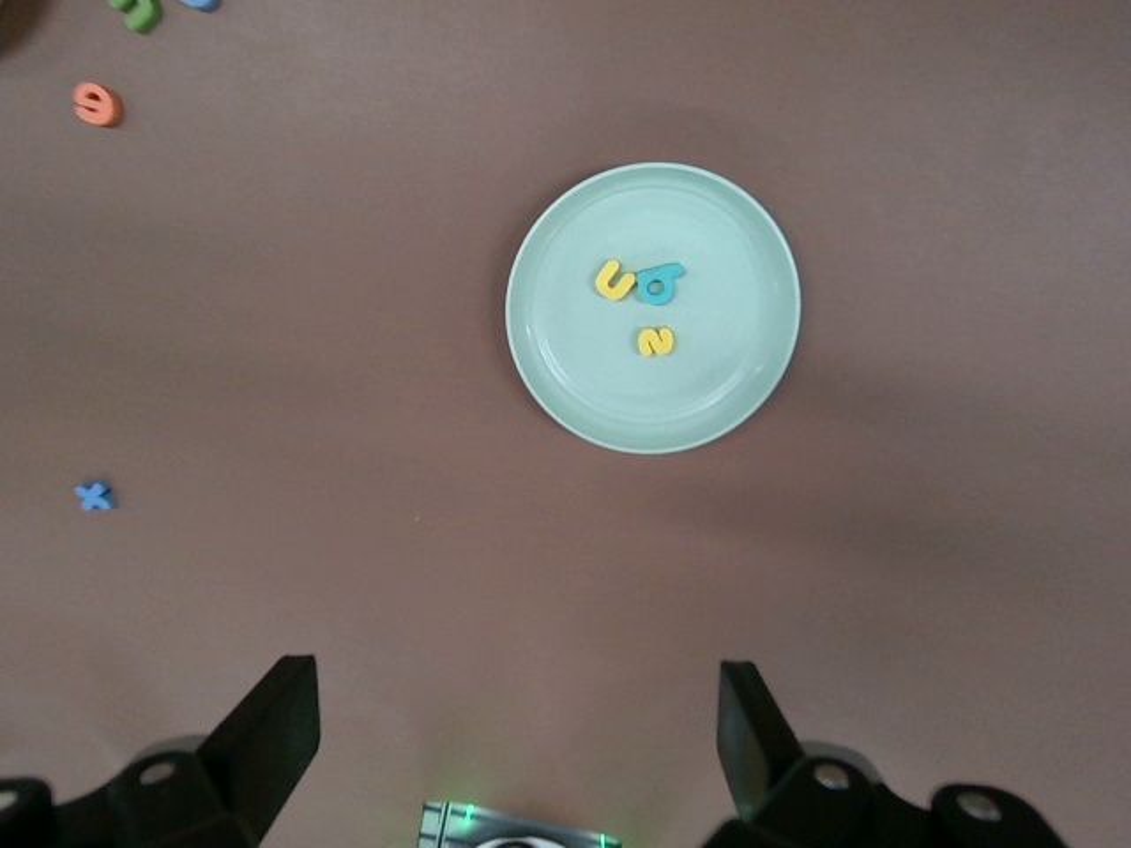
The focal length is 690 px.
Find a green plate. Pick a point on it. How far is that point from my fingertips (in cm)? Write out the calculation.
Where the fingertips would meet: at (524, 675), depth ≈ 16.4 cm
Green plate: at (725, 378), depth ≈ 49.2 cm
Ahead = object depth - fingertip depth = 49.2 - 16.4 = 32.8 cm
Right of the fingertips ≈ 12.2 cm
Down from the fingertips ≈ -9.4 cm
Distance = sqrt(ahead^2 + right^2 + down^2) = sqrt(32.8^2 + 12.2^2 + (-9.4)^2) = 36.2 cm
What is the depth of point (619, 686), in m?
0.599
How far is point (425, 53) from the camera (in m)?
0.441
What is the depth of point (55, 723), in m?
0.663
